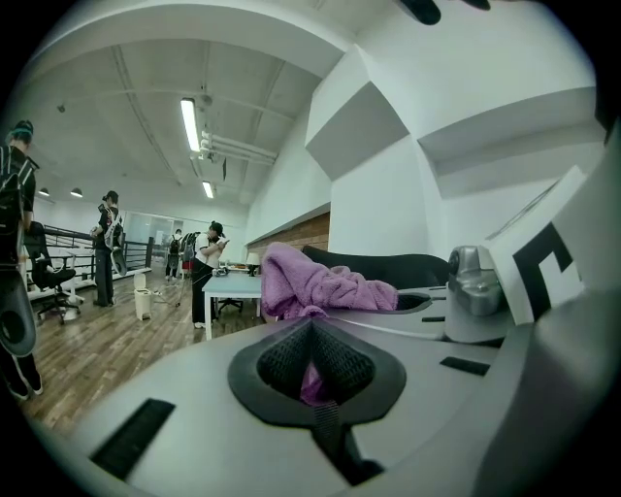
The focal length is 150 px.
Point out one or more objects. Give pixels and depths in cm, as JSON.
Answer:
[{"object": "white bench", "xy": [233, 284], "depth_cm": 145.4}]

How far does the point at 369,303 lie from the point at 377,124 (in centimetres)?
54.5

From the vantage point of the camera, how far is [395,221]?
392 millimetres

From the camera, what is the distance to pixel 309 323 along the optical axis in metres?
0.098

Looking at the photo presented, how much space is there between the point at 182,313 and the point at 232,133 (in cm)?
331.7

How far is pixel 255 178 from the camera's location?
330.2 centimetres

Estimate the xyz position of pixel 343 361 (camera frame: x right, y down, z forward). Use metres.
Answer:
(0.020, 0.068, 0.070)

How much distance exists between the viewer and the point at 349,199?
57.7 cm

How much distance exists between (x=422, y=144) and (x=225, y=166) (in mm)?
3456

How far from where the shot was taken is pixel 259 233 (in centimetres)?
252.9

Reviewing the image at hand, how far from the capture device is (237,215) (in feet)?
14.172

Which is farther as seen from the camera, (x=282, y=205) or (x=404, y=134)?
(x=282, y=205)

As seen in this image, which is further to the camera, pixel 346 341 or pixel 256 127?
pixel 256 127

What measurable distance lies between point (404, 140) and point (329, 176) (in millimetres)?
384

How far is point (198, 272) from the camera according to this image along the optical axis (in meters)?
1.618

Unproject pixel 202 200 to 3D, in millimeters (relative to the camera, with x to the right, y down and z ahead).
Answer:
(-3363, -1381, 3830)

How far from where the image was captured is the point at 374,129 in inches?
15.49

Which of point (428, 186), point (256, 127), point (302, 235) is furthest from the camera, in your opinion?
point (256, 127)
